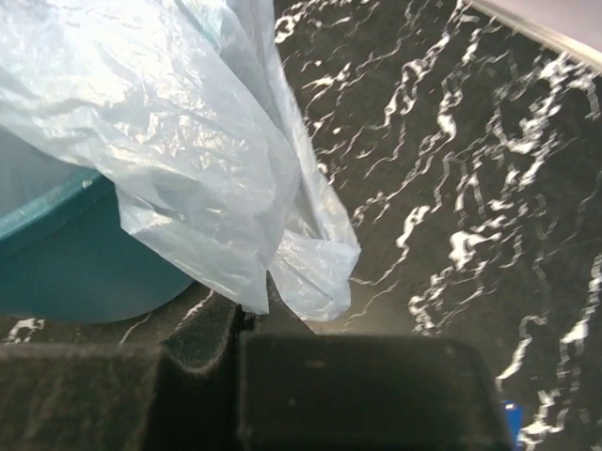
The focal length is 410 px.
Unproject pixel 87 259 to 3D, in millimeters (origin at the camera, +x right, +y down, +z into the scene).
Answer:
(-83, 13, 152)

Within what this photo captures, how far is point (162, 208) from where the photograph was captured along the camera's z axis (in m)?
0.098

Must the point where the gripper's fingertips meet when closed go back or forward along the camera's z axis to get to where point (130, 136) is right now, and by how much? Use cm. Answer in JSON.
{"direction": "back", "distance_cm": 5.1}

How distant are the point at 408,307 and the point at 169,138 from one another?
0.330m

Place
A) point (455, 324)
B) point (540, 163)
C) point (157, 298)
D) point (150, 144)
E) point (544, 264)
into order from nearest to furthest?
point (150, 144) < point (157, 298) < point (455, 324) < point (544, 264) < point (540, 163)

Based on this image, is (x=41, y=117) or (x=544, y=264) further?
(x=544, y=264)

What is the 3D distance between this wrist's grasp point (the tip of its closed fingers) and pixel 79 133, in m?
0.075

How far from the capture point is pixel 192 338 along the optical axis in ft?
0.267

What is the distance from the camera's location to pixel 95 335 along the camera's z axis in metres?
0.347

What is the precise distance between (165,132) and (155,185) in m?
0.014

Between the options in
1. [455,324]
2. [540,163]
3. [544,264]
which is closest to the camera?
[455,324]

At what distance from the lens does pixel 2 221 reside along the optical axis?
0.101 meters

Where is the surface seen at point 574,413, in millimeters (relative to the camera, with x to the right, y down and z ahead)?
(237, 164, 367)

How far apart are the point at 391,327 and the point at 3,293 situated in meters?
0.312

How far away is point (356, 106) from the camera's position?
45.4cm

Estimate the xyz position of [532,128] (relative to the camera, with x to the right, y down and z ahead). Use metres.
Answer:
(0.254, -0.107, 0.466)

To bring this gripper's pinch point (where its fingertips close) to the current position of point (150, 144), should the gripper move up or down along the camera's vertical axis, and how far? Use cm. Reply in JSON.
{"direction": "up", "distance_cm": 3.9}

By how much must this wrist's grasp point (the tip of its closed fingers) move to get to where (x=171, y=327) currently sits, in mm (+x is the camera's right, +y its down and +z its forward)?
(-97, 72, 209)

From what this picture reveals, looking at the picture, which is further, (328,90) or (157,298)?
(328,90)

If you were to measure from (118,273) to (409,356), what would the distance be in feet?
0.611

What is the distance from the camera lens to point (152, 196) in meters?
0.096

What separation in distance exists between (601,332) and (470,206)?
163mm

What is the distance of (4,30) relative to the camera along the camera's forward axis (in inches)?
4.21

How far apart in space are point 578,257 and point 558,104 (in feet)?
0.592

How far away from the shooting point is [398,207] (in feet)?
1.372

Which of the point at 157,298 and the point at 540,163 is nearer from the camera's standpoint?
the point at 157,298

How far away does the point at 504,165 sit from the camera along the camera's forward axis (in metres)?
0.446
